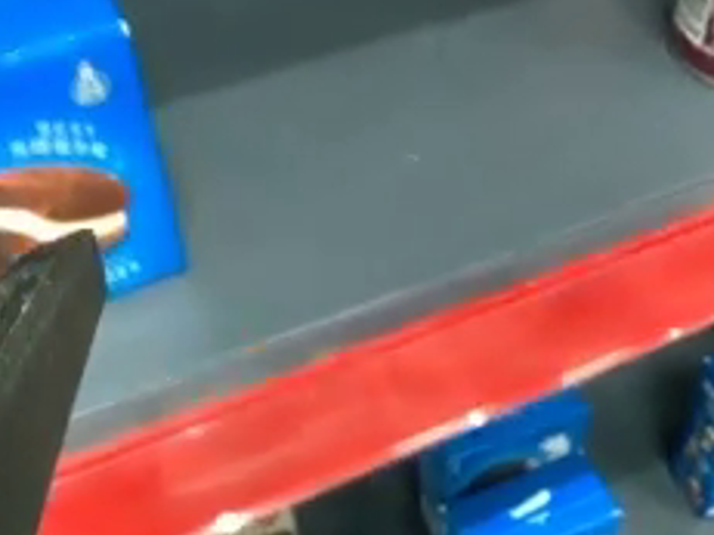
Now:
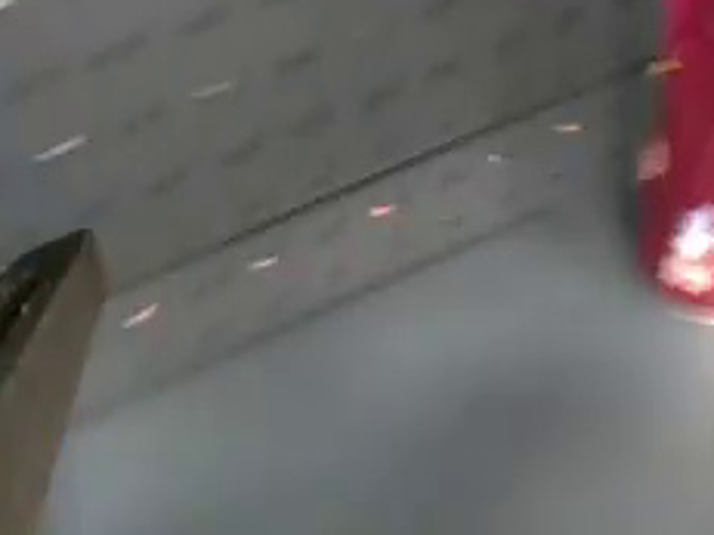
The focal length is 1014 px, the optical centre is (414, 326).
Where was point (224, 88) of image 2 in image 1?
out of view
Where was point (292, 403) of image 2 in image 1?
out of view
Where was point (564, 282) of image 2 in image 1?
out of view
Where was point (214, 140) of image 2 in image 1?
out of view
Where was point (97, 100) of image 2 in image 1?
out of view
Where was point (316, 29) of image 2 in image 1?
out of view
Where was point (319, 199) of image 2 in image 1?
out of view
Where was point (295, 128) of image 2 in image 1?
out of view
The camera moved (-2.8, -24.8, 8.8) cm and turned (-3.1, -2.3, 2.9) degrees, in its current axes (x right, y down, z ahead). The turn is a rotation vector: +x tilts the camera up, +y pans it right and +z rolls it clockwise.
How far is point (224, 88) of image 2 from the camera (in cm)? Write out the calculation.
In image 1: out of view, so can't triangulate
Depth by eye ~ 28.9 cm
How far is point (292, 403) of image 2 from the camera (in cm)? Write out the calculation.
In image 1: out of view, so can't triangulate
Depth by eye ~ 36.7 cm
